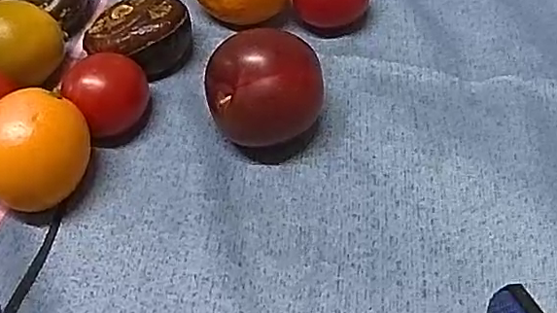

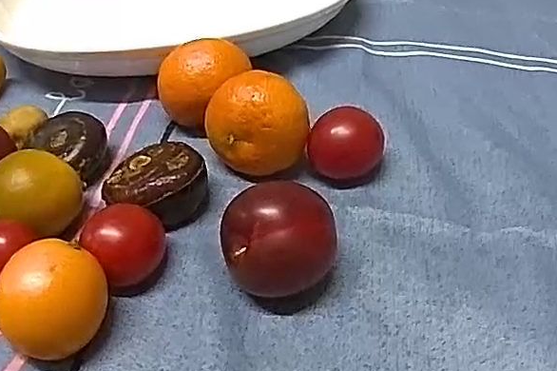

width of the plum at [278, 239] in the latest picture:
38 mm
